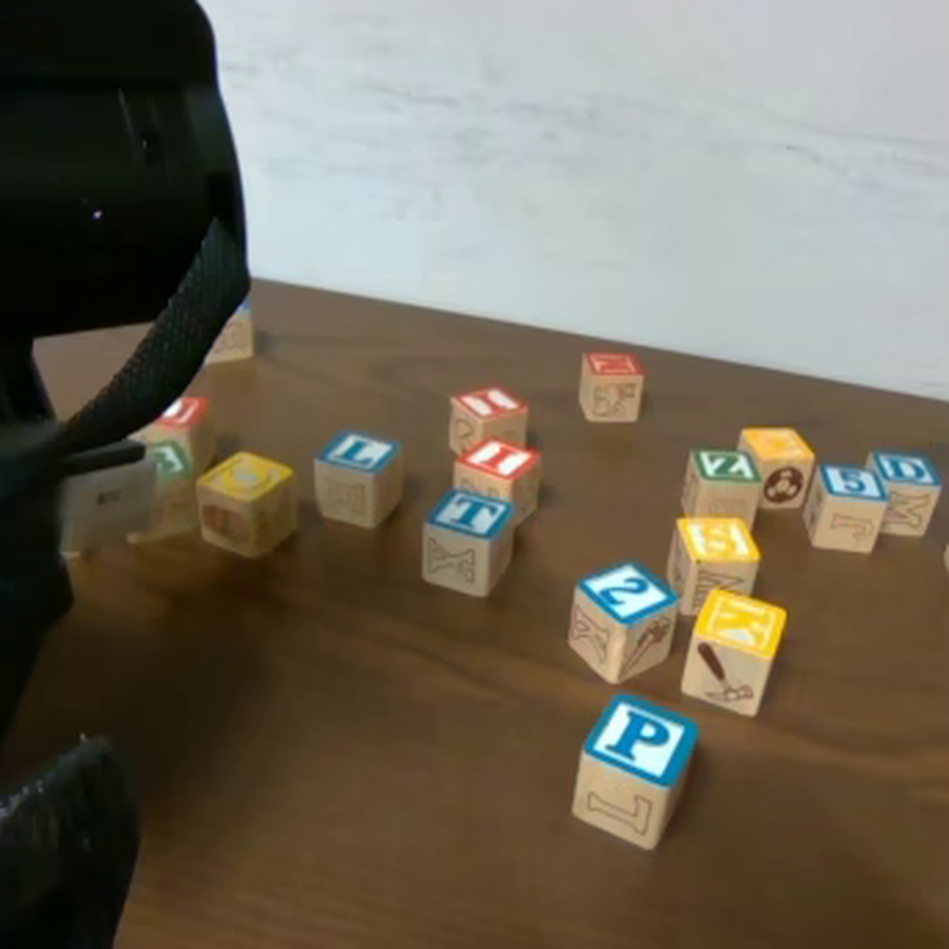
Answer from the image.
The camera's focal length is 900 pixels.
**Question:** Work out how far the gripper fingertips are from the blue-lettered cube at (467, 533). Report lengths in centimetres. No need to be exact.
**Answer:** It's 27 centimetres.

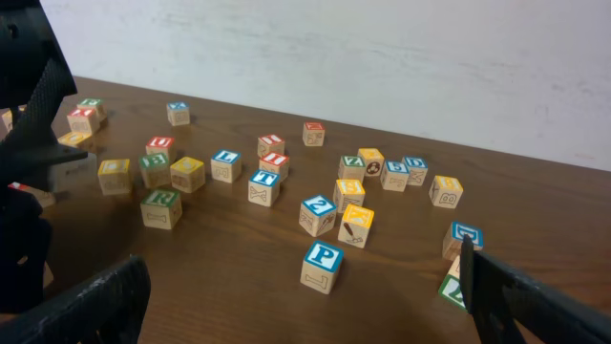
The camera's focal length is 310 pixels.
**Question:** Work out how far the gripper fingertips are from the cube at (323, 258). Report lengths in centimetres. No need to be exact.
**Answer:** It's 19 centimetres.

